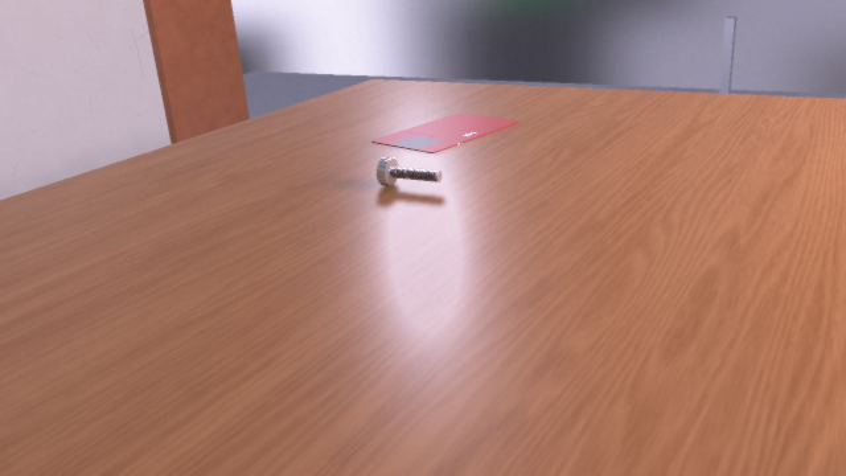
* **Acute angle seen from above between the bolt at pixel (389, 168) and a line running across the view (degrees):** 28°
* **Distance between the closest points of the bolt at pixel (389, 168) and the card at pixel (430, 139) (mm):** 53 mm
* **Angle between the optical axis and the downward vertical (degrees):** 68°
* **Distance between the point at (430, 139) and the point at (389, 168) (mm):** 90 mm
